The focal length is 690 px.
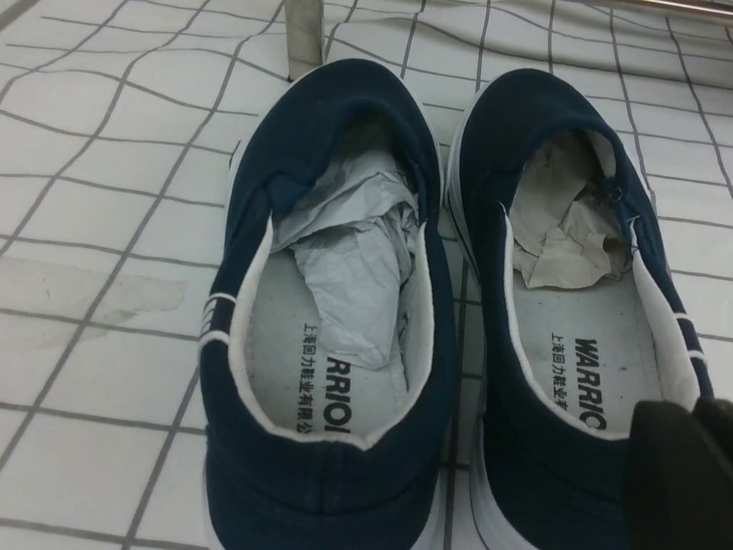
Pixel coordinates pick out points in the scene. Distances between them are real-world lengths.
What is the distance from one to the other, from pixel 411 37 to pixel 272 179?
25.8cm

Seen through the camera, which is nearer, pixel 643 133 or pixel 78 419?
pixel 78 419

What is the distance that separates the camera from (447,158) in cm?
36.5

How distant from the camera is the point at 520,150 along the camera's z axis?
0.828 ft

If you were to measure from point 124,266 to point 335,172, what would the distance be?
0.11 metres

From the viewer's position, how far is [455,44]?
461 millimetres

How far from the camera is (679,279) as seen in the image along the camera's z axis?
0.31 meters

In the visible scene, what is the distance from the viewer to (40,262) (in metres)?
0.30

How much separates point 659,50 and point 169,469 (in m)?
0.43

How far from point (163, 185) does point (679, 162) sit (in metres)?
0.28

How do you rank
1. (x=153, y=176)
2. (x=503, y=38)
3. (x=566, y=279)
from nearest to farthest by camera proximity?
(x=566, y=279) → (x=153, y=176) → (x=503, y=38)

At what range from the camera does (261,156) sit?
10.38 inches

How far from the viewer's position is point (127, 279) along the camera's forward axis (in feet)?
0.96

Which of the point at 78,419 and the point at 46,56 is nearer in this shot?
the point at 78,419

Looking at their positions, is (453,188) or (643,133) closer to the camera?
(453,188)

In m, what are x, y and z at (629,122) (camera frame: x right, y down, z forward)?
(0.159, -0.092, 0.408)

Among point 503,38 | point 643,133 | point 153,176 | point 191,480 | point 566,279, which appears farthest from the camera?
point 503,38

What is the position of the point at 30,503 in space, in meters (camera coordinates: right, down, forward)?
(-0.103, 0.071, 0.222)

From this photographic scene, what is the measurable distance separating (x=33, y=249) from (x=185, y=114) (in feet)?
0.38

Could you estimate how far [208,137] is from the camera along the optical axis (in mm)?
367

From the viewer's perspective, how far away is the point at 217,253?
0.31 meters

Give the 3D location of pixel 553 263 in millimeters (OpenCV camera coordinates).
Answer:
(76, -5, 274)

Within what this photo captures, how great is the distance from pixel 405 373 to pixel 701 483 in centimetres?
14.9
